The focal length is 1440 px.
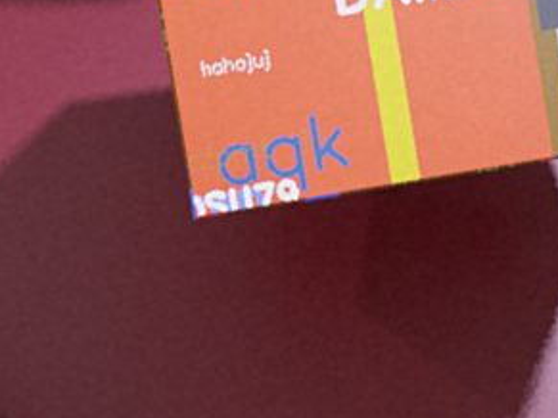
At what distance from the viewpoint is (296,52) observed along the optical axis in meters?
0.309

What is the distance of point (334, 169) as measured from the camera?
0.310m

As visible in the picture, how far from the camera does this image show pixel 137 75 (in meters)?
0.442

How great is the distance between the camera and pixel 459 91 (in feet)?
1.015

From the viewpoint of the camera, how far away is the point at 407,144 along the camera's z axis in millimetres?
309

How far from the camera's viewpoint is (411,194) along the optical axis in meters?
0.428

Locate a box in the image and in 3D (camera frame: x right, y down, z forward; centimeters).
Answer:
(441, 12), at (3.5, -4.2, 30.9)
